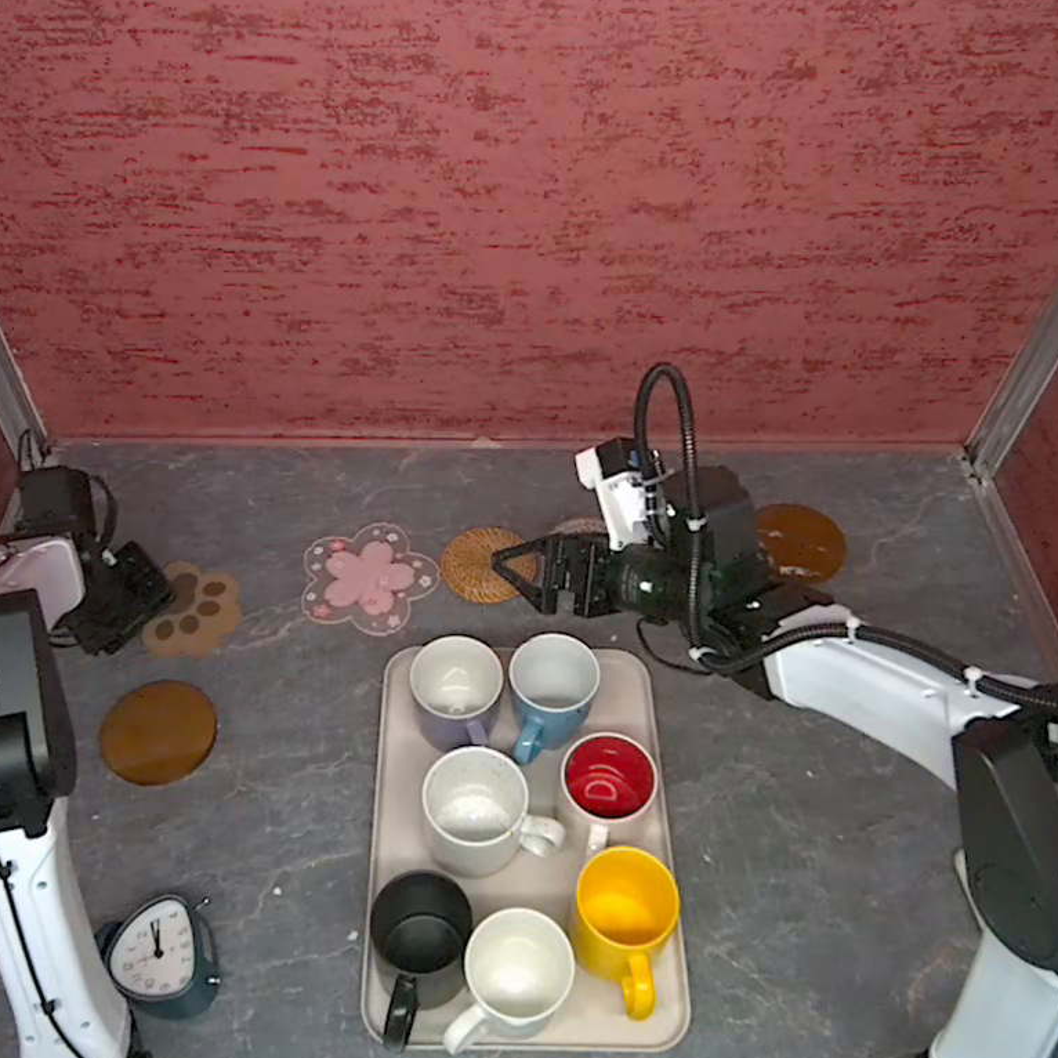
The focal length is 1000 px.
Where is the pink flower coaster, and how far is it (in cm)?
(369, 579), 111.3 cm
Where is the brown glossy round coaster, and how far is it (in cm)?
(799, 540), 113.6 cm
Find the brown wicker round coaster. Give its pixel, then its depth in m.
(468, 568), 1.114 m
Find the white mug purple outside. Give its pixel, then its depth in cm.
(456, 681), 98.9 cm
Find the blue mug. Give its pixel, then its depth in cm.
(555, 678), 95.7 cm
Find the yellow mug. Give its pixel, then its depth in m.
(626, 899), 0.864 m
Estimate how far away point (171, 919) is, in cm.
83.2
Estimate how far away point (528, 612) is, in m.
1.09
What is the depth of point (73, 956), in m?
0.63
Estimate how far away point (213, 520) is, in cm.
117.4
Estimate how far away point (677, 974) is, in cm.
84.1
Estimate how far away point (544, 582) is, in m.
0.81
